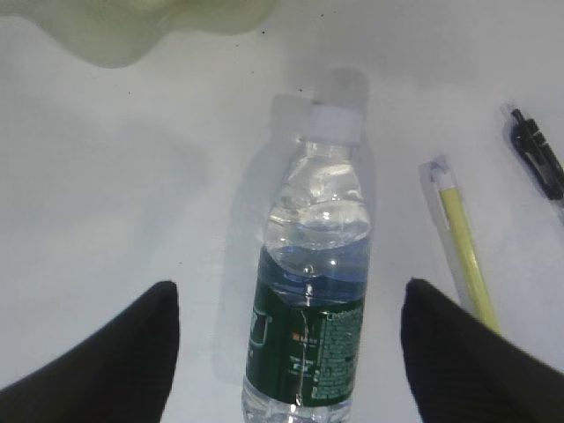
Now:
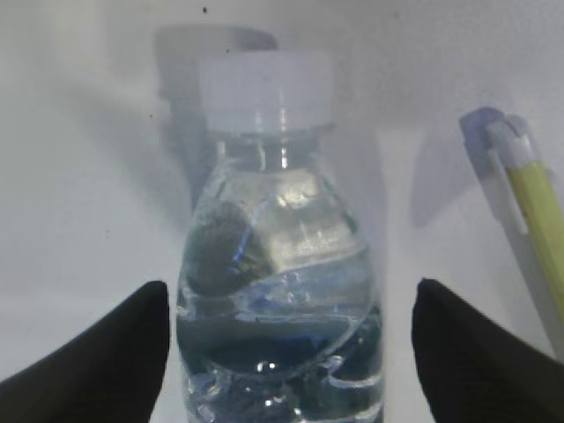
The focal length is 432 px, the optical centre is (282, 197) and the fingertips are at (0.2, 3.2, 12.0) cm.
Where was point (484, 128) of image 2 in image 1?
[430, 171]
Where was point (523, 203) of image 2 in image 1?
[447, 211]
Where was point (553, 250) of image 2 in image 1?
[461, 238]
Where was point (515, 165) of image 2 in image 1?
[443, 188]
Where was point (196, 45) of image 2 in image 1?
[292, 105]
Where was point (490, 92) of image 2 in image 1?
[434, 153]
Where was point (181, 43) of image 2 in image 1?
[285, 104]
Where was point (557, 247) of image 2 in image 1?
[462, 236]
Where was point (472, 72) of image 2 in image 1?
[426, 142]
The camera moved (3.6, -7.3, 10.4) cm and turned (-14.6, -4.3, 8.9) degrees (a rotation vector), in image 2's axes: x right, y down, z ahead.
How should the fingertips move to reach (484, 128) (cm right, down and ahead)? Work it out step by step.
In image 1: (430, 171)
Lens distortion: small
Corrected for the turn = (430, 171) rotated by (14.6, 4.3, -8.9) degrees = (462, 26)
Disparity in y = 26 − 128 = -102 px
Pixels from centre = 26 − 197 = -171 px
Depth = (focal length × move down − pixels from centre × move ahead) ÷ disparity = (432 × (-7.3) − (-171) × 10.4) ÷ (-102) = (-3153.6 − (-1778.4)) ÷ (-102) = -1375.2 ÷ (-102) = 13.5 cm
Right of the camera = (x − centre x) × depth ÷ focal length = (484 − 282) × 13.5 ÷ 432 = 6.3 cm
Down from the camera = (y − centre y) × depth ÷ focal length = (128 − 197) × 13.5 ÷ 432 = -2.2 cm
Offset = (right, down, depth) − fingertips = (6.3, -2.2, 13.5) − (0.2, 3.2, 12.0) = (6.1, -5.4, 1.5) cm
Between the fingers? no
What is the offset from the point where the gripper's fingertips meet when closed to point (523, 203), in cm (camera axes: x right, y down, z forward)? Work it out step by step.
In image 1: (447, 211)
Lens distortion: small
Corrected for the turn = (447, 211) rotated by (14.6, 4.3, -8.9) degrees = (483, 68)
Disparity in y = 68 − 203 = -135 px
Pixels from centre = 68 − 197 = -129 px
Depth = (focal length × move down − pixels from centre × move ahead) ÷ disparity = (432 × (-7.3) − (-129) × 10.4) ÷ (-135) = (-3153.6 − (-1341.6)) ÷ (-135) = -1812 ÷ (-135) = 13.4 cm
Right of the camera = (x − centre x) × depth ÷ focal length = (523 − 282) × 13.4 ÷ 432 = 7.5 cm
Down from the camera = (y − centre y) × depth ÷ focal length = (203 − 197) × 13.4 ÷ 432 = 0.2 cm
Offset = (right, down, depth) − fingertips = (7.5, 0.2, 13.4) − (0.2, 3.2, 12.0) = (7.3, -3.0, 1.4) cm
Between the fingers? no
